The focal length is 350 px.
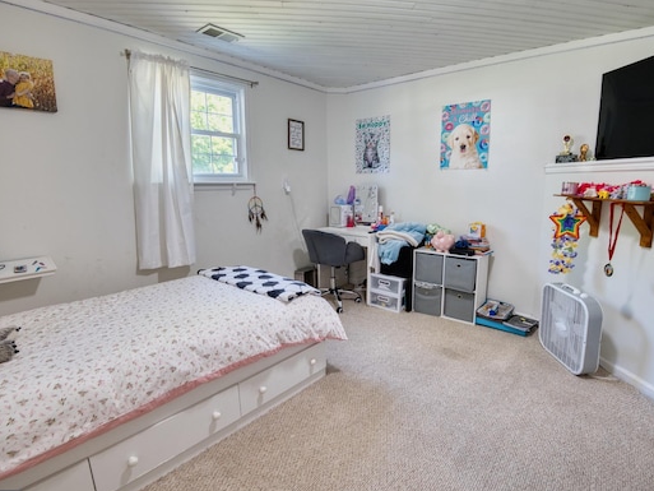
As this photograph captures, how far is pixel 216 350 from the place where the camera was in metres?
1.68

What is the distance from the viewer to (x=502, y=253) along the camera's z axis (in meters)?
3.18

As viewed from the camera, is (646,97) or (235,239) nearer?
(646,97)

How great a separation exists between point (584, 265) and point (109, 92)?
3.63 metres

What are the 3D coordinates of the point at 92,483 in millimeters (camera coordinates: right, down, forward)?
(-897, 914, 1363)

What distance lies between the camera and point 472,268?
3.00m

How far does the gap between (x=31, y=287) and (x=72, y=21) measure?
5.70 ft

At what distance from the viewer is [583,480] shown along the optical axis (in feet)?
4.75

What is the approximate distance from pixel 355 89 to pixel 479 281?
254 centimetres

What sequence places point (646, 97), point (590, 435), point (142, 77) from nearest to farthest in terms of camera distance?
point (590, 435), point (646, 97), point (142, 77)

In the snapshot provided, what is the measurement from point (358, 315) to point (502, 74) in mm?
2553

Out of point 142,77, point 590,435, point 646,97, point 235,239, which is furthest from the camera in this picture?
point 235,239

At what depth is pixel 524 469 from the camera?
59.5 inches

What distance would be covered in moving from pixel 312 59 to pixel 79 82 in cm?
181

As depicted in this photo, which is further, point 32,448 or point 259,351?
point 259,351

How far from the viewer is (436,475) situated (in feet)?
4.95

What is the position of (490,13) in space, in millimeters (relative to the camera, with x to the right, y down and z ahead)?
(1068, -1515, 2214)

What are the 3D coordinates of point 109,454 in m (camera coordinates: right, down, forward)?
(-0.86, 0.82, 1.40)

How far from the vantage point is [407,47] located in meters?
2.84

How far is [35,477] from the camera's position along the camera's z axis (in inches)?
48.4

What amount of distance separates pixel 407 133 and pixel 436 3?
160 cm

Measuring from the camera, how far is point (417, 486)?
145 centimetres

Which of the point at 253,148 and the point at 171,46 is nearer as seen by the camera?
the point at 171,46
